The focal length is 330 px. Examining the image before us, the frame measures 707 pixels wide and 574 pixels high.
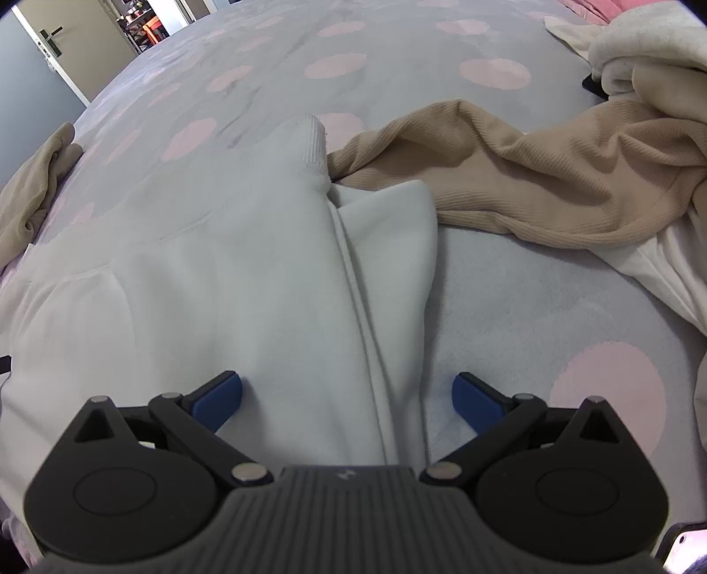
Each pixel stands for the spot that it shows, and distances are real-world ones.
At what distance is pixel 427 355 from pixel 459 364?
0.02 m

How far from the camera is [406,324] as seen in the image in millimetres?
134

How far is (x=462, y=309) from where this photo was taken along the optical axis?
0.15 meters

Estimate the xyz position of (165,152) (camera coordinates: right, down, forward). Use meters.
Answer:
(-0.209, -0.166, 0.307)

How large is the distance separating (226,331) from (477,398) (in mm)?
123

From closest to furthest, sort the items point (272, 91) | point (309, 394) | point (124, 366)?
point (309, 394)
point (124, 366)
point (272, 91)

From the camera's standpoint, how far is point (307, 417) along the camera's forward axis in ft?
0.40

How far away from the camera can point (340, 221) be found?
0.521ft

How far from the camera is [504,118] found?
0.21 m

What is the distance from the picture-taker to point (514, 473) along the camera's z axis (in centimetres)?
5.3

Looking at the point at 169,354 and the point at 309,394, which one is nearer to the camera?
the point at 309,394

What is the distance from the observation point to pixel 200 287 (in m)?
0.18

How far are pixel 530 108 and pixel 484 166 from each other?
0.11m

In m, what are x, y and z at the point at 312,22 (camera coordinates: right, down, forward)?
(-0.064, -0.466, 0.411)

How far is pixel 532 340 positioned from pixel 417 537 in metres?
0.13

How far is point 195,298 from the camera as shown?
0.574 feet

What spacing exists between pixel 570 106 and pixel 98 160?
63.6 centimetres

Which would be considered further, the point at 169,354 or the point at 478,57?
the point at 478,57

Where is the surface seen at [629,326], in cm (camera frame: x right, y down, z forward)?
(14.5, 1.5, 12.5)

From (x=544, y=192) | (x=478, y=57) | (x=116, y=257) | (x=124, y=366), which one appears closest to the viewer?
(x=544, y=192)

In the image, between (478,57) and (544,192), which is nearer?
(544,192)

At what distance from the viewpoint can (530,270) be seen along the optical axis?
0.15 meters

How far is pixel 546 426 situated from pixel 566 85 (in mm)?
315
